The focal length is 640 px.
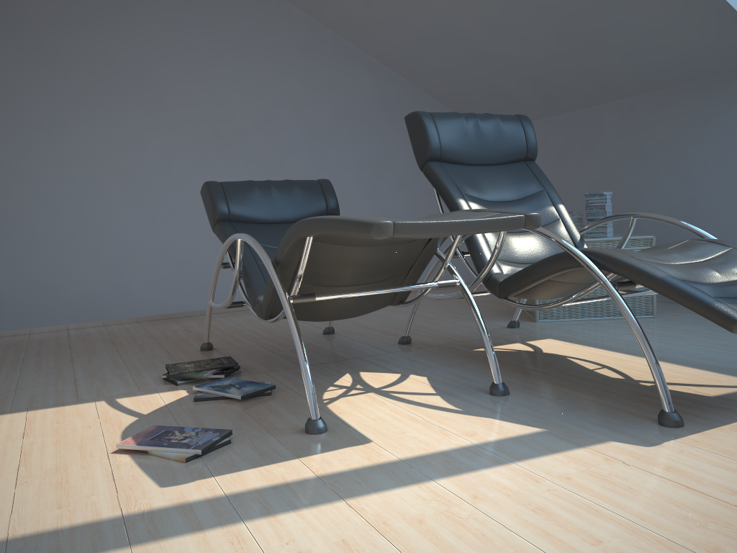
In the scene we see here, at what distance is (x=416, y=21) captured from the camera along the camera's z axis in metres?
4.88

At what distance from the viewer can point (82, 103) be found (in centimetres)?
472

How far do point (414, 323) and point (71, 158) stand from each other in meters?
2.80

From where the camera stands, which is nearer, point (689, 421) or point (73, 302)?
point (689, 421)

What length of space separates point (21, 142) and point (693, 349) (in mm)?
4495

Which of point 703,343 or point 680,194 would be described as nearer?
point 703,343

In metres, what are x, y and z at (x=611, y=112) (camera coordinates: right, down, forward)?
(1.87, -1.26, 4.90)

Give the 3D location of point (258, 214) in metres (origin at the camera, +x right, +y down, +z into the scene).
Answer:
(-0.60, -0.33, 3.45)

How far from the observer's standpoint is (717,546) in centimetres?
129

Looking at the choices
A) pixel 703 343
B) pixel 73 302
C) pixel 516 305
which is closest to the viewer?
pixel 516 305

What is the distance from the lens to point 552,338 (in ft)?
11.4

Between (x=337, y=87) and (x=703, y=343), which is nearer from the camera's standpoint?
(x=703, y=343)

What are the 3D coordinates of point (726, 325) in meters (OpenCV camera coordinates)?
(1.07, 0.15, 1.91)

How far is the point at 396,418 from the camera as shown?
2.23 m

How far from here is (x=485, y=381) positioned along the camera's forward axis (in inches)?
105

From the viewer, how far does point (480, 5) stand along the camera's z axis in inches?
172

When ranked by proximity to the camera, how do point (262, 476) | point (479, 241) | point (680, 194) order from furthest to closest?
1. point (680, 194)
2. point (479, 241)
3. point (262, 476)

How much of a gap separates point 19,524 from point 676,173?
14.3ft

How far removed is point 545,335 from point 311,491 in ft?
7.37

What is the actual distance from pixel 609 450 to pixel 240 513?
1047 millimetres

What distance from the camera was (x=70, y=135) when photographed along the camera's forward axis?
15.4 feet

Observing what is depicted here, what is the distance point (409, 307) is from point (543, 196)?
1.87 meters

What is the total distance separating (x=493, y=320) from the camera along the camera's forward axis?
4.18 metres
